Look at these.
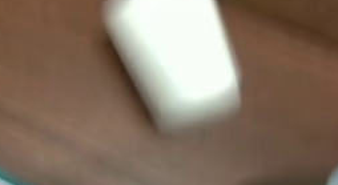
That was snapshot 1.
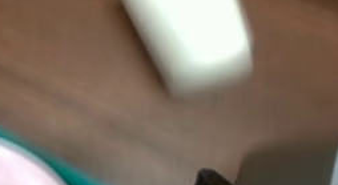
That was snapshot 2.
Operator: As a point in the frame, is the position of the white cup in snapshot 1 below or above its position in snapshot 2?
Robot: below
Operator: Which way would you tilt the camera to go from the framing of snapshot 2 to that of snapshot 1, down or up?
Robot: up
